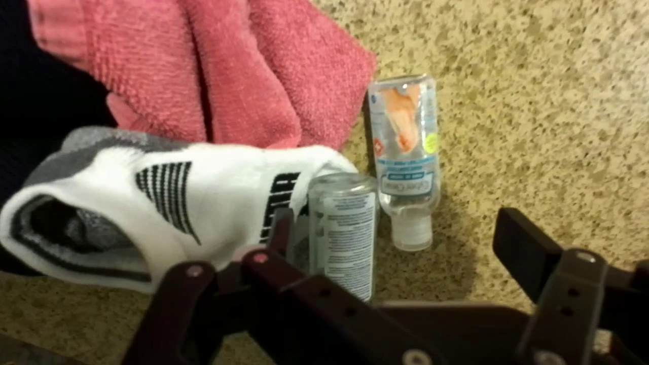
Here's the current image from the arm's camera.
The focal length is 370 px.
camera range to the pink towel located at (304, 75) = 18.2 centimetres.
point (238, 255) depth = 16.5 centimetres.
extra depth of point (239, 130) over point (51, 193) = 5.4 centimetres.
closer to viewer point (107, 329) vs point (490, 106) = Point (490, 106).
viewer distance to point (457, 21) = 20.5 centimetres.
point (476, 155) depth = 22.8 centimetres.
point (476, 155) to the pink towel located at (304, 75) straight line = 11.8 centimetres.
